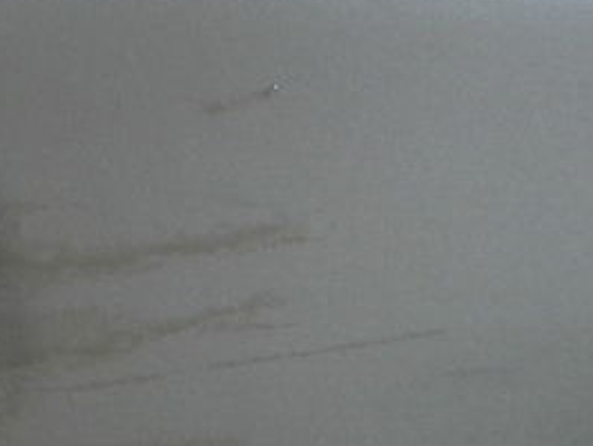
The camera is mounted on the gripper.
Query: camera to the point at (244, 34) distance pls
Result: 29.2 cm
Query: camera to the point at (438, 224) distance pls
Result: 30.1 cm
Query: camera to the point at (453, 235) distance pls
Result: 30.2 cm
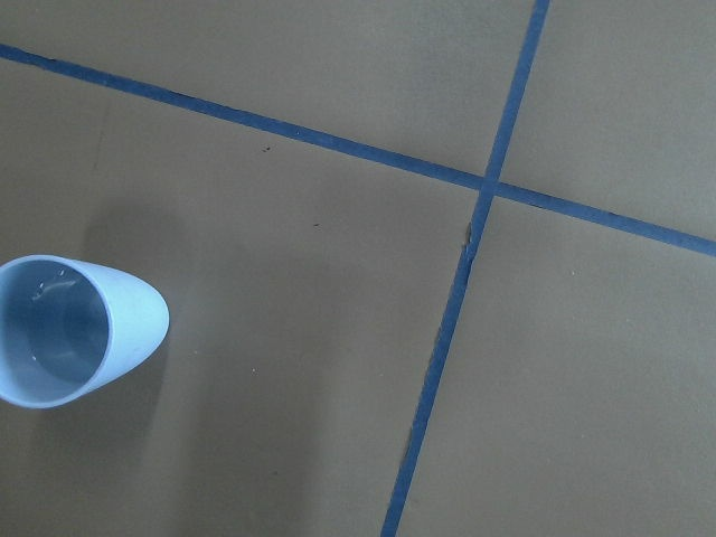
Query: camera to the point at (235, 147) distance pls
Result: 37.1 cm
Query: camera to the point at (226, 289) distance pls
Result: 36.8 cm
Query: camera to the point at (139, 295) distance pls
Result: 31.4 cm
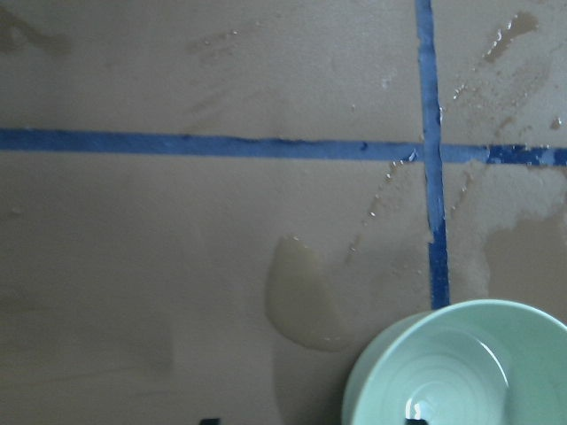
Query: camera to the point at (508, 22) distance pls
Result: 22.9 cm
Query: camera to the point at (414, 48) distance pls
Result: 21.8 cm
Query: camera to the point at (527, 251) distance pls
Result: 21.9 cm
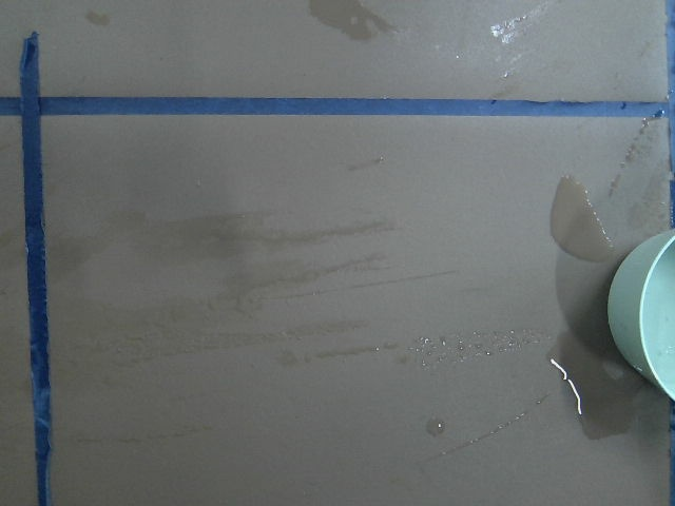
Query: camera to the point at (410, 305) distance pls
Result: 30.1 cm
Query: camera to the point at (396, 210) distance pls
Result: 29.8 cm
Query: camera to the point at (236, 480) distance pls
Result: 28.9 cm
